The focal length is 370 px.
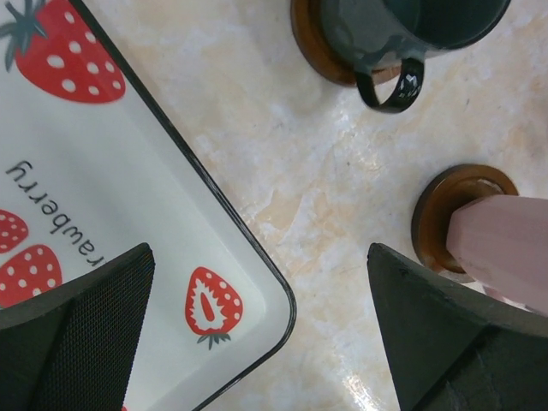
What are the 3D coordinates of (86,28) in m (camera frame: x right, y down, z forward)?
(-0.124, -0.117, 0.238)

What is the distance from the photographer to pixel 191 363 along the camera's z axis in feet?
0.98

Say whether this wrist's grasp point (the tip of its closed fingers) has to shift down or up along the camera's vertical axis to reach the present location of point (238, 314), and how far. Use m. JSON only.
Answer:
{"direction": "down", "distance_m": 0.070}

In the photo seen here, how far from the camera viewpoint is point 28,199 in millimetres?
248

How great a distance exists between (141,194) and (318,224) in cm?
14.3

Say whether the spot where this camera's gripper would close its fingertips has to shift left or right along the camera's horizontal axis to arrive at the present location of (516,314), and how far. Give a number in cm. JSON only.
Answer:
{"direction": "right", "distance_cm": 6.0}

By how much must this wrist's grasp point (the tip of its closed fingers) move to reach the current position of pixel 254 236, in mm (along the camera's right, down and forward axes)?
(-9, 4, 133)

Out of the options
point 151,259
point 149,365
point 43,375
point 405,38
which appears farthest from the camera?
point 149,365

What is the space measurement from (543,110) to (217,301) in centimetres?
34.1

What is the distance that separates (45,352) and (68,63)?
0.23m

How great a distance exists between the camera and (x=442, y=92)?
12.53 inches

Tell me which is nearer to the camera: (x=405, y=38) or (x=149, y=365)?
(x=405, y=38)

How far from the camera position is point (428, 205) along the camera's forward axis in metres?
0.32

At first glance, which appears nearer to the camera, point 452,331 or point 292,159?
point 452,331

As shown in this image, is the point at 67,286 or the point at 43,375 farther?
the point at 67,286

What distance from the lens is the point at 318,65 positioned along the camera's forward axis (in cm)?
27.8

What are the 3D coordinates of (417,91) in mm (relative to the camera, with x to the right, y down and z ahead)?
(83, -66, 217)

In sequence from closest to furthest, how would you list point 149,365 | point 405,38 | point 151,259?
point 151,259, point 405,38, point 149,365

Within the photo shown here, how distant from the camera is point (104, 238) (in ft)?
0.87

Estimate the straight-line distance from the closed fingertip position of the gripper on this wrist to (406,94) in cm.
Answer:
13.6

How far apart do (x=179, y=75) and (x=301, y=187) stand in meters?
0.13

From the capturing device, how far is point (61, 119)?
24.5 cm

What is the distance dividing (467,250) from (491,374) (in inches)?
9.93

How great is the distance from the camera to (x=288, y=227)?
0.998 ft

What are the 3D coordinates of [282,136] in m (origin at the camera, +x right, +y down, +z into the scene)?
(0.007, -0.054, 0.290)

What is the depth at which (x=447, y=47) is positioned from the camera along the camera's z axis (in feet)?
0.68

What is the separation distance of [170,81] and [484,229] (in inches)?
10.10
